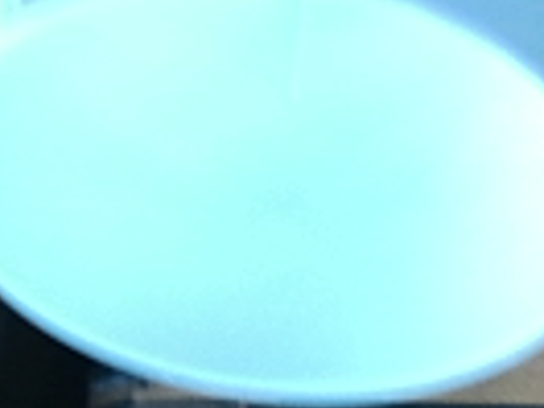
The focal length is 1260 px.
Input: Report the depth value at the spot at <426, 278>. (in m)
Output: About 0.156 m
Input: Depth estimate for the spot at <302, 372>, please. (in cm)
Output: About 16.2 cm
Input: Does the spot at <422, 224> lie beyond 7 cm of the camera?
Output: Yes
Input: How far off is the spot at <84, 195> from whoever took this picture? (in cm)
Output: About 15.5 cm
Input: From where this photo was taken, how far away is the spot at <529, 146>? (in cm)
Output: About 13.1 cm
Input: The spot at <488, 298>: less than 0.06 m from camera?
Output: No
